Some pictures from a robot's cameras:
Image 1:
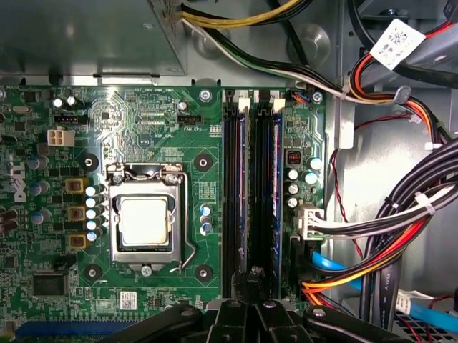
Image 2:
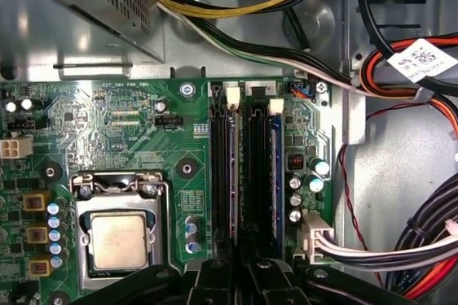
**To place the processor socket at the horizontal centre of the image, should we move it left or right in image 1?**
right

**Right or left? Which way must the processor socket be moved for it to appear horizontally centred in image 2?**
right

